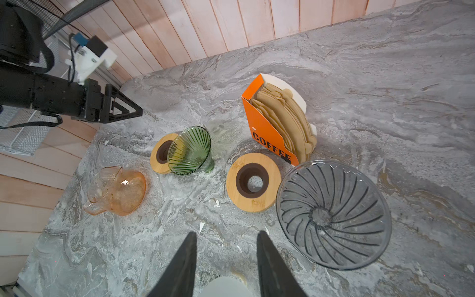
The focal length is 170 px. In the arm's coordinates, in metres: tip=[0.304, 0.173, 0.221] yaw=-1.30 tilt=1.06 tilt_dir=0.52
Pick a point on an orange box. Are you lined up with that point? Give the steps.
Orange box: pixel (264, 133)
Going straight down, the gripper lands at: (278, 247)
Error right in the picture: about 0.012 m, ignoring height (the point only appears left of the landing spot because of the viewpoint)
Error up in the picture: about 0.162 m
Picture right, in the arm's axes = (cos(yaw), sin(yaw)) = (cos(-1.30), sin(-1.30)) = (0.267, -0.964)
Picture up, in the arm's axes = (-sin(yaw), cos(yaw)) = (0.964, 0.267)
Move = error right * picture right + error up * picture up = 0.012 * (0.267, -0.964) + 0.162 * (0.964, 0.267) = (0.159, 0.032) m
Target = tip + move = (0.304, 0.173) + (0.159, 0.032) = (0.463, 0.205) m
Distance to move = sqrt(0.159^2 + 0.032^2) = 0.162 m
Lined up (within 0.02 m)? 0.162 >= 0.02, so no
